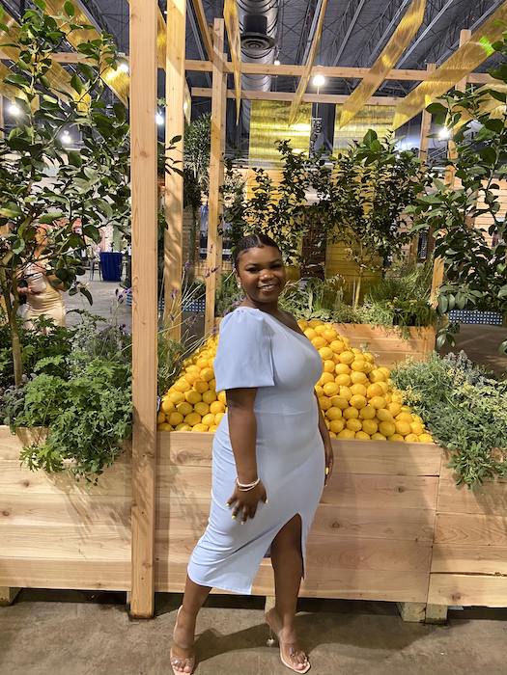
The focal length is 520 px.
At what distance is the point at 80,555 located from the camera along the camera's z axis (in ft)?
6.96

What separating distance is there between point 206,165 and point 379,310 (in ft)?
10.3

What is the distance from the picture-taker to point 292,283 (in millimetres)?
5980

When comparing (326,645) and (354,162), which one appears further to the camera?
(354,162)

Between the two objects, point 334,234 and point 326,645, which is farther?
point 334,234

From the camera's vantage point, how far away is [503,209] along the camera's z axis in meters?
10.1

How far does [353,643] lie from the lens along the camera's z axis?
2.02 metres

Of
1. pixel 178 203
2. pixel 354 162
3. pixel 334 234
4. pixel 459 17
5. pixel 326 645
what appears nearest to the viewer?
pixel 326 645

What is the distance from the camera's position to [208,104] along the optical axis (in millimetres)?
14836

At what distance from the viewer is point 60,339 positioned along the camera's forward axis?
269cm

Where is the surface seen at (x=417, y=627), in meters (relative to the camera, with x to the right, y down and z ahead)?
(0.67, 1.19, 2.14)

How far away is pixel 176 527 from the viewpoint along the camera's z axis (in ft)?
6.98

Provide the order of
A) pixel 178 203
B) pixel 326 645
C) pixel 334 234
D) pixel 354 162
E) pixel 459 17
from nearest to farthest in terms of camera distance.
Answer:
pixel 326 645, pixel 178 203, pixel 354 162, pixel 334 234, pixel 459 17

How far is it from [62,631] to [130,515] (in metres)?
0.49

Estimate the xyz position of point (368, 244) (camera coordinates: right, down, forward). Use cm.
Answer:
(135, -109, 612)

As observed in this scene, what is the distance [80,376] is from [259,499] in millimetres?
968

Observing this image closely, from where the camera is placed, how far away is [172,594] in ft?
7.45

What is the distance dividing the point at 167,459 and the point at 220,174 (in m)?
3.84

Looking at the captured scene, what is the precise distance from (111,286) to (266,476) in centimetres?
1238

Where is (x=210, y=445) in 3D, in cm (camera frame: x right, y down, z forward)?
(-17, 43, 206)

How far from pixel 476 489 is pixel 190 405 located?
1209 mm

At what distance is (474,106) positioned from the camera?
7.20 ft

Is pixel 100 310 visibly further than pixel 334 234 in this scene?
Yes
